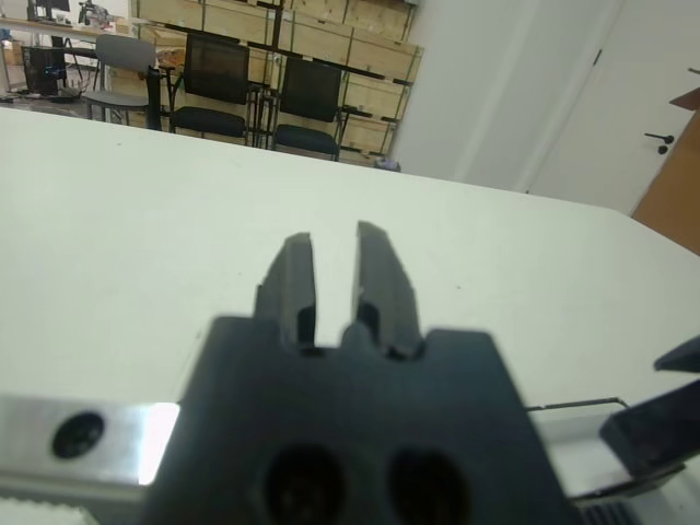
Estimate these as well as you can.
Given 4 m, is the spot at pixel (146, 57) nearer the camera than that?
Yes
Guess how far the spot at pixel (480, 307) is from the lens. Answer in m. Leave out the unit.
0.296
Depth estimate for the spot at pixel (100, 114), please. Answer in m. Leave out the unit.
2.194
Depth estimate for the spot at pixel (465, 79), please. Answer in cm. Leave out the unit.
199.3
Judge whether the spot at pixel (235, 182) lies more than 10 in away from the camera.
Yes
